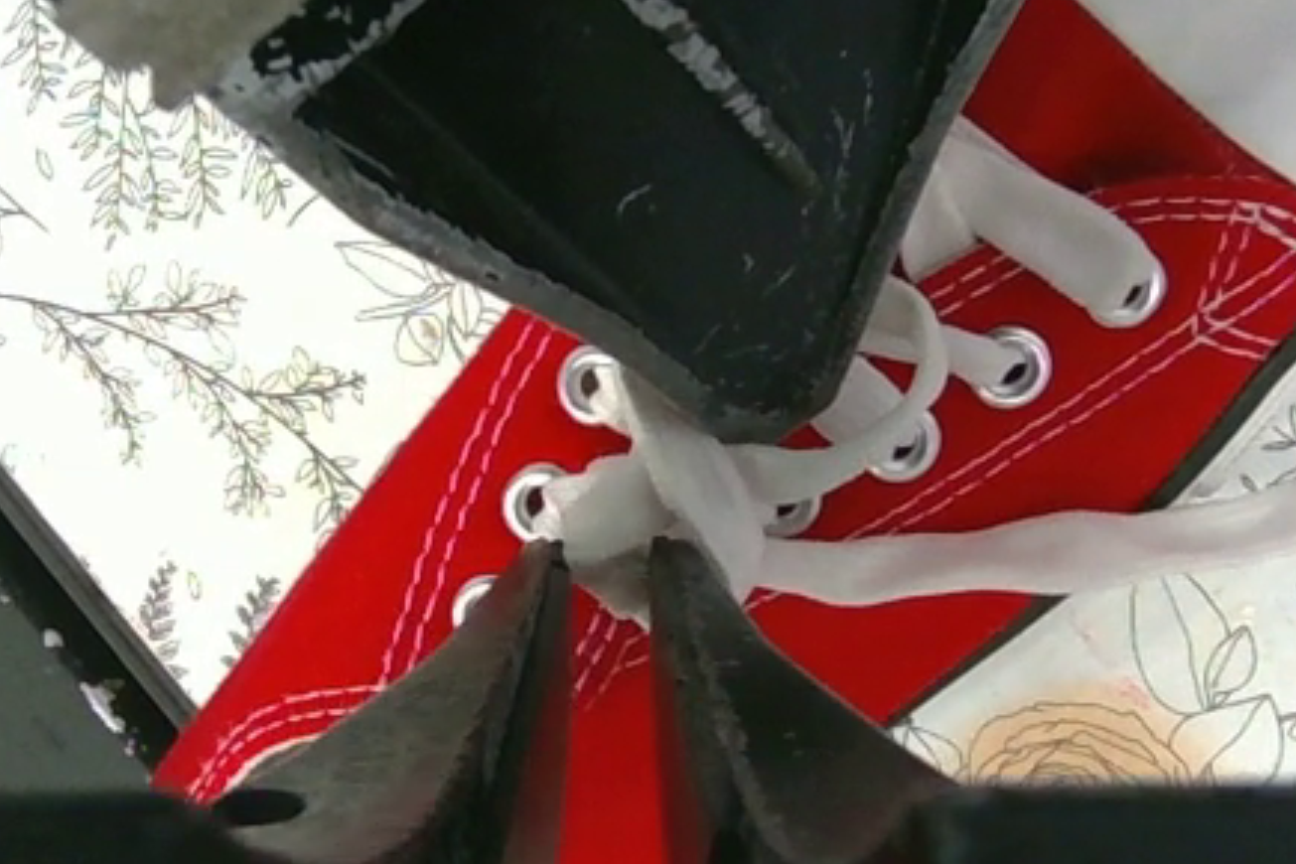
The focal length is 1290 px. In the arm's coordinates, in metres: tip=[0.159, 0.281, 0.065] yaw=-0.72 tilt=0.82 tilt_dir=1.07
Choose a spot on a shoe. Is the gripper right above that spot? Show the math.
Shoe: at (1175, 162)
Where the gripper would land: (607, 566)
Gap right in the image ~ 0.064 m
Gap up in the image ~ 0.045 m
Image right, in the arm's axes = (cos(yaw), sin(yaw)) = (cos(-0.72), sin(-0.72)) = (0.752, -0.659)
Image up, in the arm's axes = (-sin(yaw), cos(yaw)) = (0.659, 0.752)
Move = gap right * image right + gap up * image up = 0.064 * (0.752, -0.659) + 0.045 * (0.659, 0.752) = (0.078, -0.008) m
Target = tip + move = (0.159, 0.281) + (0.078, -0.008) = (0.237, 0.273) m
Distance to move = sqrt(0.078**2 + (-0.008)**2) = 0.078 m
Lined up (within 0.02 m)? 0.078 >= 0.02, so no
